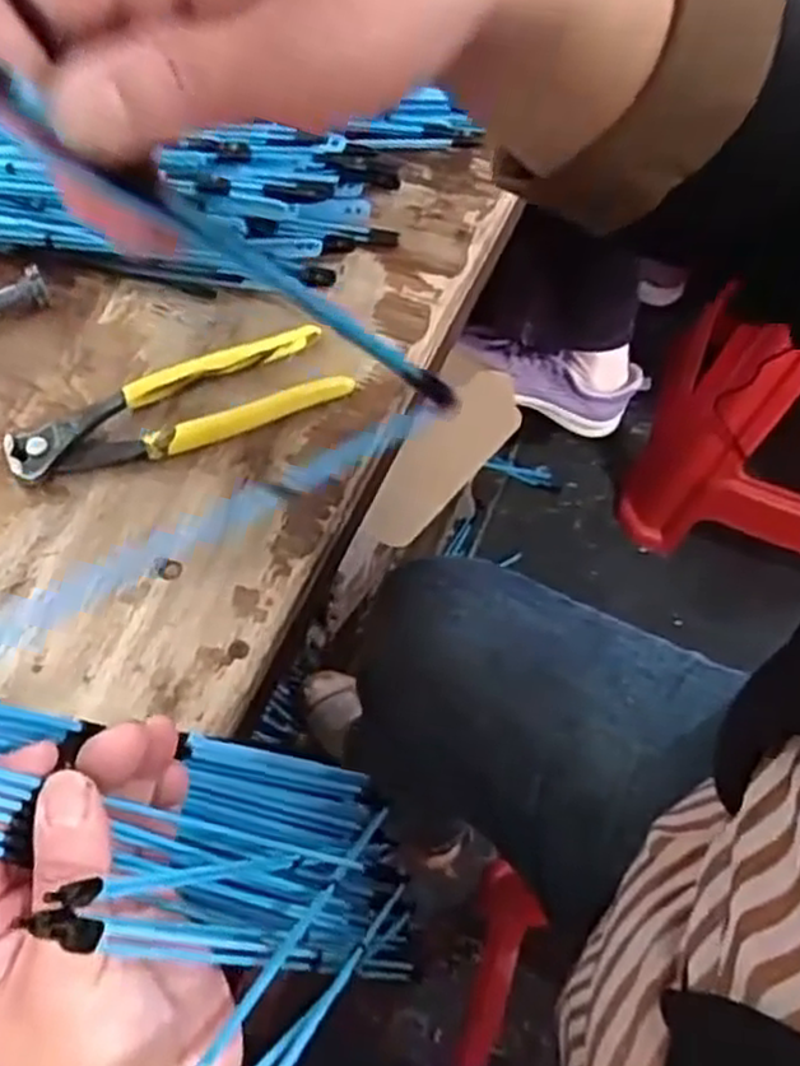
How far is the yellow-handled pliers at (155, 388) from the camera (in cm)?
43.2
